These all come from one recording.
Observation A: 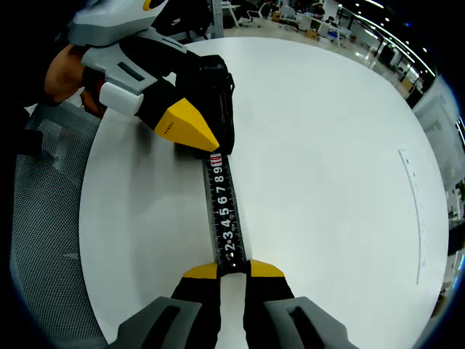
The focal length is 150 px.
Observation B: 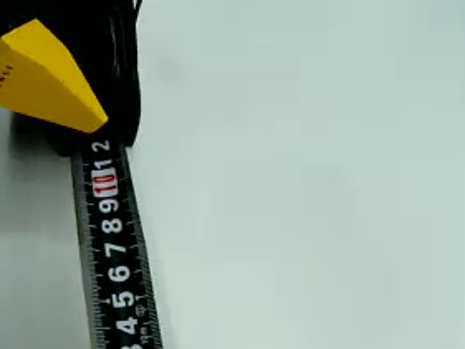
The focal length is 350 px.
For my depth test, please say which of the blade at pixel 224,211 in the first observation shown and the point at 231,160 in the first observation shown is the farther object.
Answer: The point at 231,160 in the first observation shown.
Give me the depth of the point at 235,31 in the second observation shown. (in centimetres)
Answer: 21.7 cm.
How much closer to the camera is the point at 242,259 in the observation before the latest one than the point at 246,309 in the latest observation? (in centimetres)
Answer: 2.8 cm.
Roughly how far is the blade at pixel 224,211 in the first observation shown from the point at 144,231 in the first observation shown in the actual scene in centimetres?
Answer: 8.8 cm.
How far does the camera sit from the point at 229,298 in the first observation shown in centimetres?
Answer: 11.2 cm.
